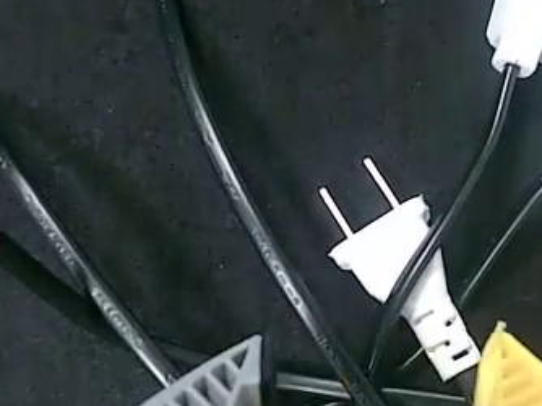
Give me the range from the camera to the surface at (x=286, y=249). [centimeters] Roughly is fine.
~18 centimeters
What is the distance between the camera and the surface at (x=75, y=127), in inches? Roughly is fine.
~7 inches
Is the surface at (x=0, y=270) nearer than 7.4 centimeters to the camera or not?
No
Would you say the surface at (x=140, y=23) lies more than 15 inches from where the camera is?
No
